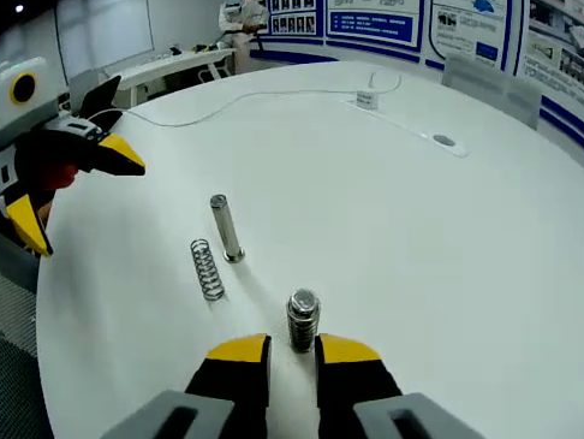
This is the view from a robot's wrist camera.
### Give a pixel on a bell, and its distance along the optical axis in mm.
There isn't a bell in this view.

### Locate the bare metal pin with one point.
(224,226)

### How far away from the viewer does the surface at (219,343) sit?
~146 millimeters.

